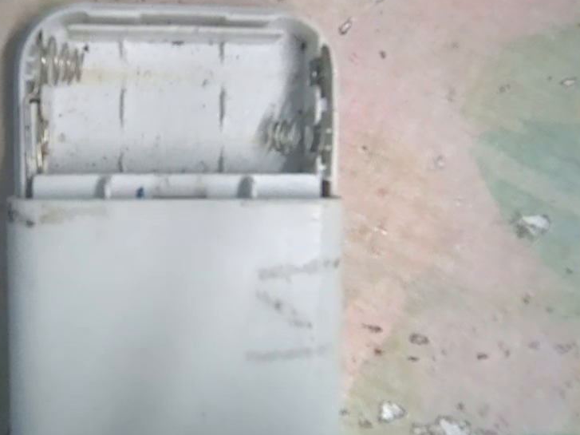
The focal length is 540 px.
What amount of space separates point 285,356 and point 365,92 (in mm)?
48

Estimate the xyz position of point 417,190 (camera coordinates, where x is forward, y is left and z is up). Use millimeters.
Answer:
(110, -22, 5)

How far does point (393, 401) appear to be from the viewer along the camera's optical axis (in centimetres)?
11.3

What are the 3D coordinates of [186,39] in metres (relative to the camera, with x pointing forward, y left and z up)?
(0.091, 0.019, 0.029)

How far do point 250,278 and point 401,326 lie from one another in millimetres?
39

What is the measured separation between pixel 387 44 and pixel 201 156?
0.041 metres

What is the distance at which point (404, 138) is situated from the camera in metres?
0.109

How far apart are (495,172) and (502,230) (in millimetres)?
10

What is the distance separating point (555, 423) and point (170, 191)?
0.090 m

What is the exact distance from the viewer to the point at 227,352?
3.33 inches

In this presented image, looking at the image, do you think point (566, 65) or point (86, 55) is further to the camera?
point (566, 65)

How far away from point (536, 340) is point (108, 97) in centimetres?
9.4

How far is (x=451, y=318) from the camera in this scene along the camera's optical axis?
4.51 inches

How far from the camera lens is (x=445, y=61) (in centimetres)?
11.0

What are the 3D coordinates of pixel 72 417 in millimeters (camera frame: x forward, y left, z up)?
(78, 34, -28)

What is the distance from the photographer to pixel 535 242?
11.8 cm

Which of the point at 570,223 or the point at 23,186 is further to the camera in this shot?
the point at 570,223

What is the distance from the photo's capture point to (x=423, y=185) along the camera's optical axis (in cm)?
11.0

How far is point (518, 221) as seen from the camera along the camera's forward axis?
11.7cm

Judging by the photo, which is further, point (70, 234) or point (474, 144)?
point (474, 144)

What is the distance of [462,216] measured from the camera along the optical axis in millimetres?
113
